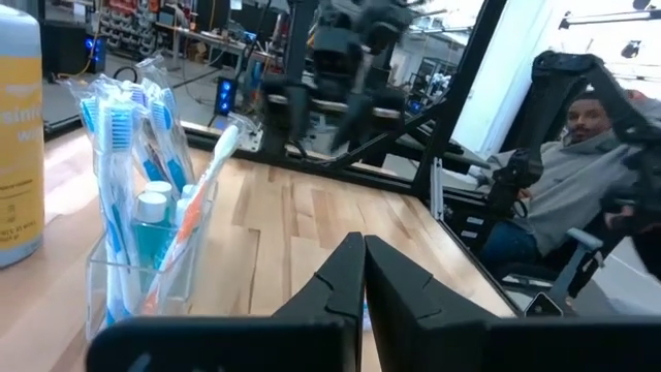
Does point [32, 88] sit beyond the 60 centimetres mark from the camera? nope
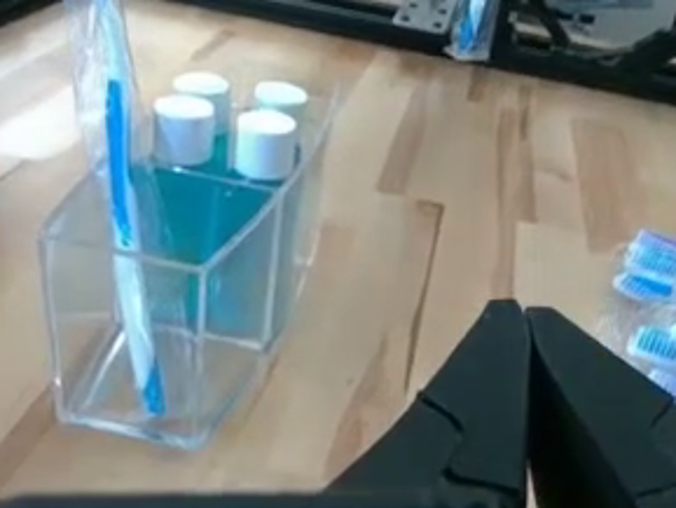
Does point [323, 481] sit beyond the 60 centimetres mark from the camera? nope
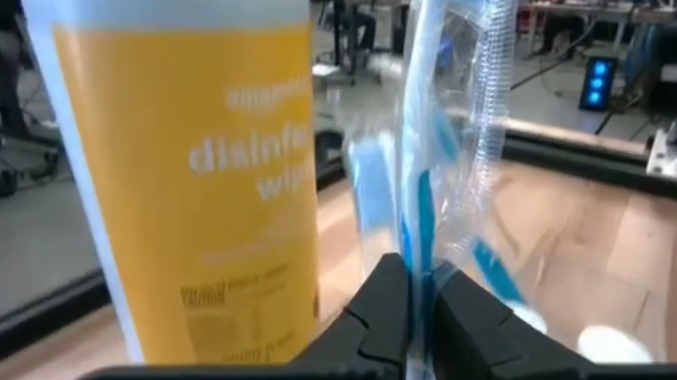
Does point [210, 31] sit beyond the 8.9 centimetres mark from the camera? yep
